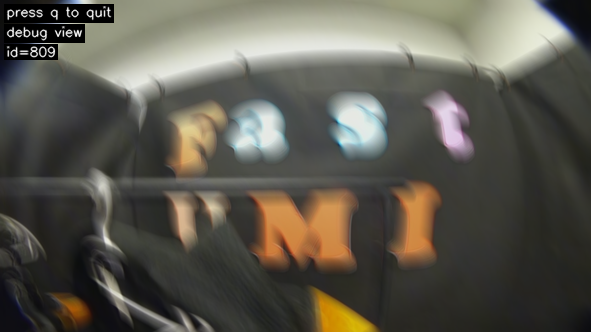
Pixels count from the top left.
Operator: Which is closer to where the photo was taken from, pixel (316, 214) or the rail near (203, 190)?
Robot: the rail near (203, 190)
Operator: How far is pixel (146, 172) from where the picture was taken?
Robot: 103.7 centimetres
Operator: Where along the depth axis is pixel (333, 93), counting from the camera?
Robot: 89.8 centimetres
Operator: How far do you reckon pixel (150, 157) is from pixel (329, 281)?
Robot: 116.9 centimetres
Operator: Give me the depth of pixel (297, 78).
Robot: 96.0 centimetres
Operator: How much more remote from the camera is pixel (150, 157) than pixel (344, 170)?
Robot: 24.1 centimetres
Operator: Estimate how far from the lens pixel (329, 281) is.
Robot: 72.9 centimetres
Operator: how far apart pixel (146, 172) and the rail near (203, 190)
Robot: 108.9 centimetres
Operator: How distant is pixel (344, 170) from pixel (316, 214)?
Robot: 21.2 centimetres
